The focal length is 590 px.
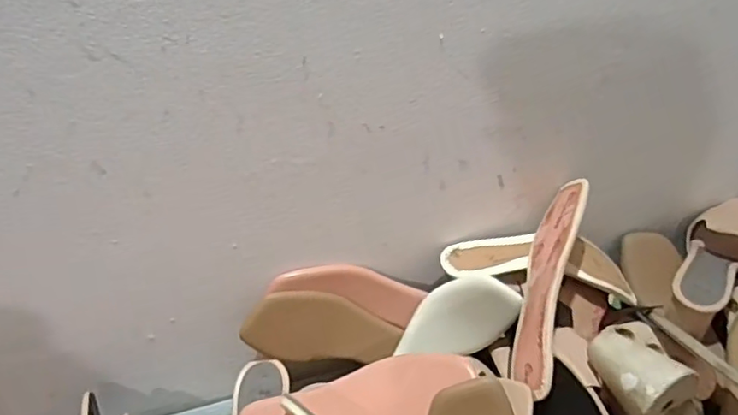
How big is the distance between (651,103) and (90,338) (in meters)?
0.646

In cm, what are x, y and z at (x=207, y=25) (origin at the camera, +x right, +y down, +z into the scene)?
(-12.6, -14.3, 46.2)

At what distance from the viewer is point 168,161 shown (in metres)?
0.516

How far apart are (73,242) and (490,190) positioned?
421 mm

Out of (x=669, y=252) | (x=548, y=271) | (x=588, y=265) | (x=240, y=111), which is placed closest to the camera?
(x=240, y=111)

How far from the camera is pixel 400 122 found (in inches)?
22.34

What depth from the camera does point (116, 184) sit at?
1.684ft

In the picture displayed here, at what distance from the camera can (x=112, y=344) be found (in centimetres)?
62.2

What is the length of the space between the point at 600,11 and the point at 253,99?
338 millimetres

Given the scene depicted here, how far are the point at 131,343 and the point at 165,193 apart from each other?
0.632ft

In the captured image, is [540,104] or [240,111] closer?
[240,111]

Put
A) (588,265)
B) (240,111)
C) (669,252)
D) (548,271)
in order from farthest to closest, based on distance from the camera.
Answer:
(669,252) → (588,265) → (548,271) → (240,111)

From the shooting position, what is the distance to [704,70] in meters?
0.659

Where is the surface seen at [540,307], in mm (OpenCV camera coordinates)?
(166, 97, 578)

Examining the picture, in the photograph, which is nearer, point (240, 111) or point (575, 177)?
point (240, 111)

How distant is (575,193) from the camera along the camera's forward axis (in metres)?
0.632

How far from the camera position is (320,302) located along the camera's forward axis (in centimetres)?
65.6

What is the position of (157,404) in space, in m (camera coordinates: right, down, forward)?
(-0.237, 0.221, 0.678)

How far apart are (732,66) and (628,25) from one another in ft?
0.606

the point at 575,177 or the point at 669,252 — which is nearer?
the point at 575,177

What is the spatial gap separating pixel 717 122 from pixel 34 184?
0.738 metres

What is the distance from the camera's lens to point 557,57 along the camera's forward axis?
1.900 feet

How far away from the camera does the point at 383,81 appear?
537mm
